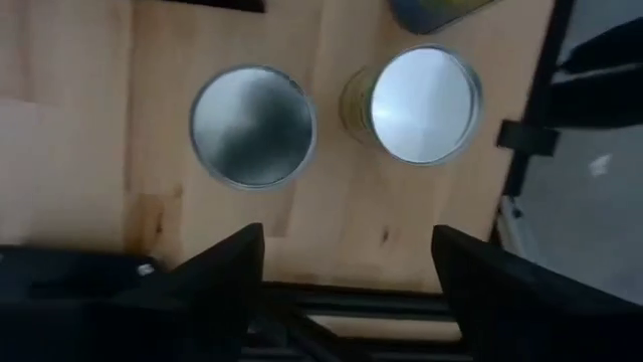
So how far away from us is the grey-topped can located at (252, 125) in this picture in mm? Answer: 174 millimetres
Assess if the point at (118, 78) is at a larger distance from the camera than the white-topped can located at (422, 92). Return a boolean. Answer: true
how far is it the white-topped can located at (422, 92) to the grey-topped can located at (252, 125)
Use mm. Answer: 98 millimetres
distance camera the point at (557, 56)
Use mm. Answer: 291 millimetres
Which is closer: the point at (360, 126), the point at (331, 260)? Answer: the point at (360, 126)
I want to know how far the point at (18, 171) is from the point at (331, 260). Use mm. Answer: 261 millimetres
Does the point at (273, 100) sit beyond the 250 millimetres mark from the camera? Return a boolean. Answer: false
From the camera, how far is the point at (18, 171) in mm? Answer: 247 millimetres
